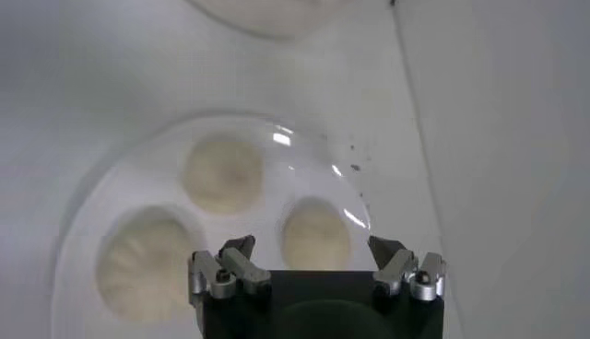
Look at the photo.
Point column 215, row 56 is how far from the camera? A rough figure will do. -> about 34 cm
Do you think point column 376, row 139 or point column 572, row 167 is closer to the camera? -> point column 572, row 167
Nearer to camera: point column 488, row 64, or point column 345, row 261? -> point column 345, row 261
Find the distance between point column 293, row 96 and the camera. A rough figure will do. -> about 37 cm
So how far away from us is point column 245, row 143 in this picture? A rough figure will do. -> about 33 cm
